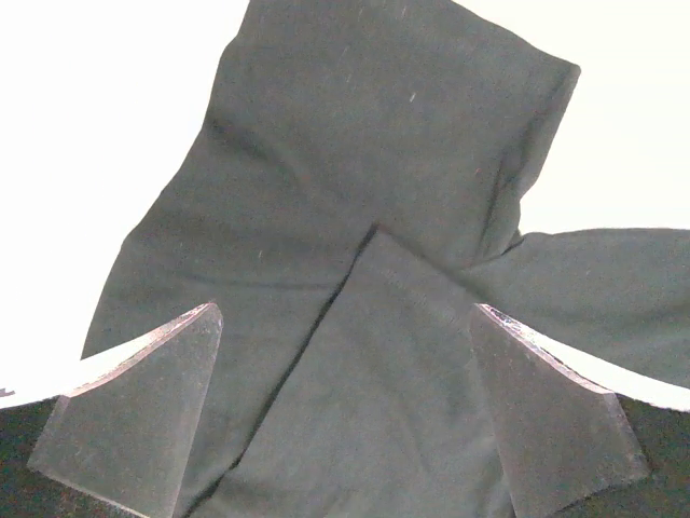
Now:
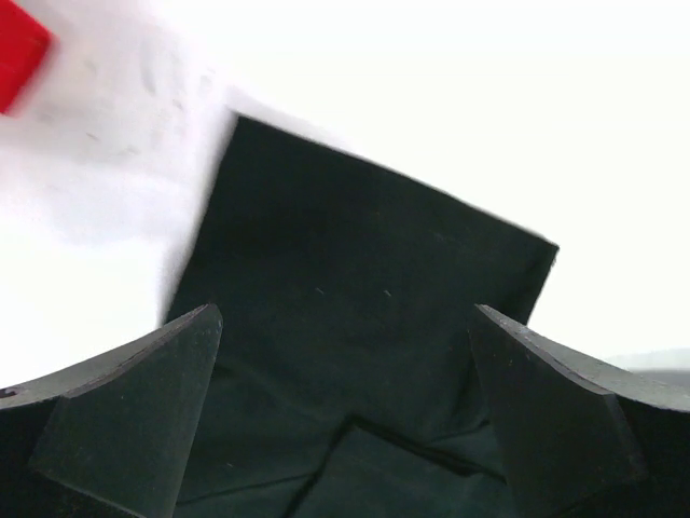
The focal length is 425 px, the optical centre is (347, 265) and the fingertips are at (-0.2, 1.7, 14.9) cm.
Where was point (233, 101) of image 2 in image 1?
out of view
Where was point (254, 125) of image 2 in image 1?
out of view
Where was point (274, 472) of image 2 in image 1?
[301, 274]
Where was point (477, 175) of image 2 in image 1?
out of view
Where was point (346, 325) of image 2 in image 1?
[372, 126]
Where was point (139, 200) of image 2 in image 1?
out of view
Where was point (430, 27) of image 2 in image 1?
out of view
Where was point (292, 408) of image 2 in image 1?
[319, 199]
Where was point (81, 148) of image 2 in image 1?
out of view
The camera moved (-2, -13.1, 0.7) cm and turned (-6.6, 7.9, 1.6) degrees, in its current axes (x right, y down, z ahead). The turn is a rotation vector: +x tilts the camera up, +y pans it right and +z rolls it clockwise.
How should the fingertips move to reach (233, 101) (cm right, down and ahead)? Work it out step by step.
Match in image 1: out of view, so can't triangulate
Estimated depth ≈ 17.0 cm
Right of the camera = (x − centre x) × depth ÷ focal length = (233 − 347) × 17.0 ÷ 425 = -4.6 cm
Down from the camera = (y − centre y) × depth ÷ focal length = (101 − 265) × 17.0 ÷ 425 = -6.6 cm
Offset = (right, down, depth) − fingertips = (-4.6, -6.6, 17.0) − (-0.2, 1.7, 14.9) = (-4.4, -8.3, 2.1) cm
Between the fingers? no
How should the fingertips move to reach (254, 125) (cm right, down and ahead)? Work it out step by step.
Match in image 1: out of view, so can't triangulate
Estimated depth ≈ 17.4 cm
Right of the camera = (x − centre x) × depth ÷ focal length = (254 − 347) × 17.4 ÷ 425 = -3.8 cm
Down from the camera = (y − centre y) × depth ÷ focal length = (125 − 265) × 17.4 ÷ 425 = -5.7 cm
Offset = (right, down, depth) − fingertips = (-3.8, -5.7, 17.4) − (-0.2, 1.7, 14.9) = (-3.6, -7.4, 2.5) cm
Between the fingers? no
